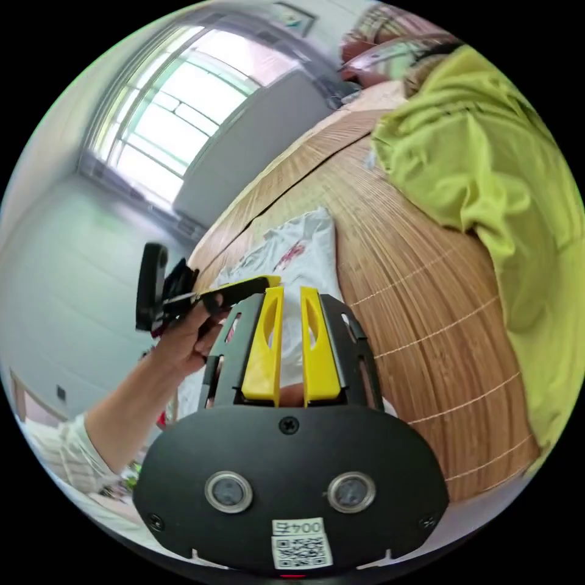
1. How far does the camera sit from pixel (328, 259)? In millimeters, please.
I'd estimate 237 millimeters.
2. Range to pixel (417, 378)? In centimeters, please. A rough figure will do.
12 centimeters or so.
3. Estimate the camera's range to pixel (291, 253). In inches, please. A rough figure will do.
Depth: 12 inches.
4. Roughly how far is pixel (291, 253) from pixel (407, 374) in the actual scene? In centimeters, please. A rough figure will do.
Straight line: 27 centimeters.
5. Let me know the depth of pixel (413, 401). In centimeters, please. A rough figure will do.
I'd say 11 centimeters.
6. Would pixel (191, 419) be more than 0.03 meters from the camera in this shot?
Yes
